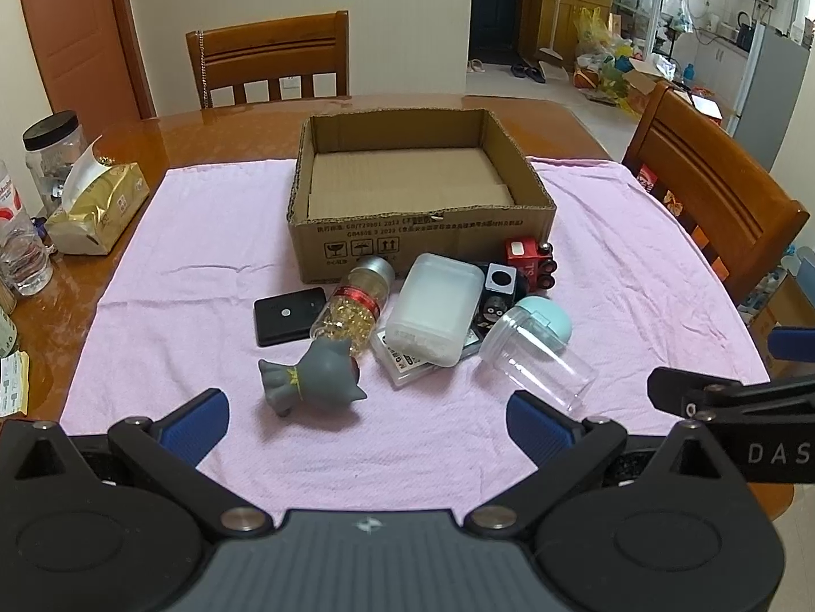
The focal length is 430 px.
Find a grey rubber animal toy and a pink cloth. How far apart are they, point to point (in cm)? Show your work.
Grey rubber animal toy: pixel (323, 378), depth ≈ 30.0 cm
Pink cloth: pixel (171, 332), depth ≈ 37.4 cm
Gap across the image ≈ 15.7 cm
Depth gap = 37.4 − 30.0 = 7.4 cm
Total distance = √(gap across the image² + depth gap²) = √(15.7² + 7.4²) = 17.4 cm
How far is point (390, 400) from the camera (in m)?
0.327
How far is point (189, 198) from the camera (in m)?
0.524
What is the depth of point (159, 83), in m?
1.965
